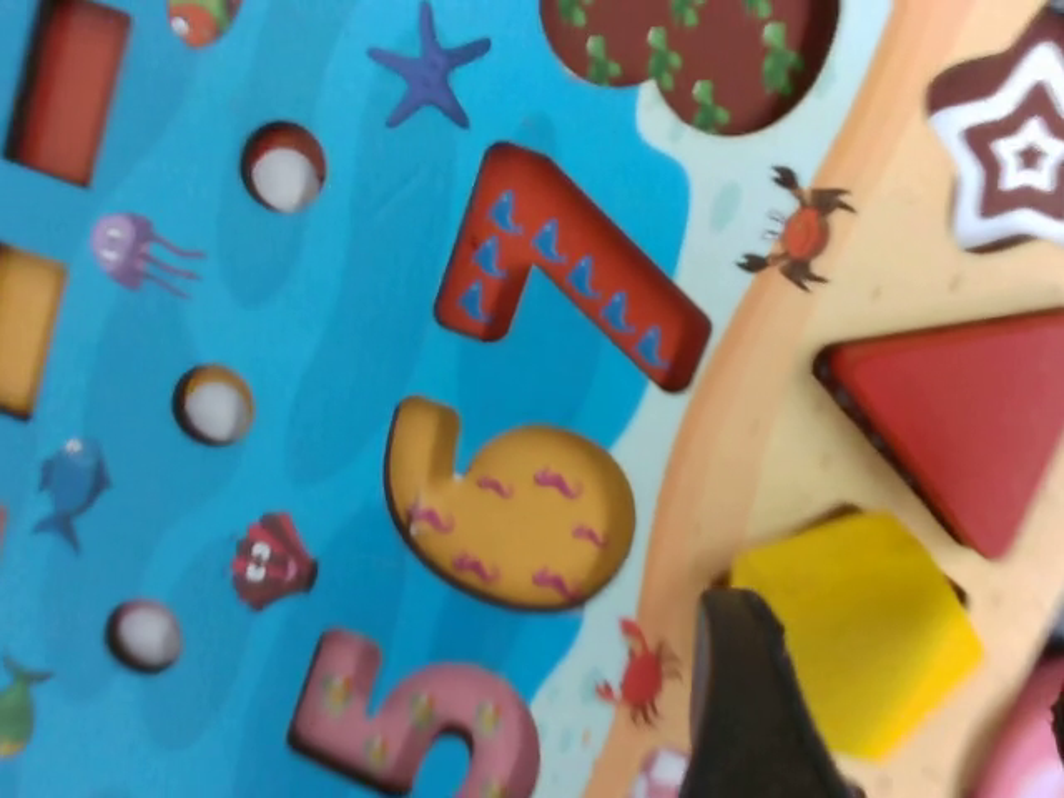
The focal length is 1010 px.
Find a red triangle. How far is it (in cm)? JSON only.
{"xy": [965, 418], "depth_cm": 13.6}
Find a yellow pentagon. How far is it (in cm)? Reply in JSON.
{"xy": [857, 629], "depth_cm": 13.0}
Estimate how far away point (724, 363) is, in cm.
14.1
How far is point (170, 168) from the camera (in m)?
0.142
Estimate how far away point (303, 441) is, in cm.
14.7
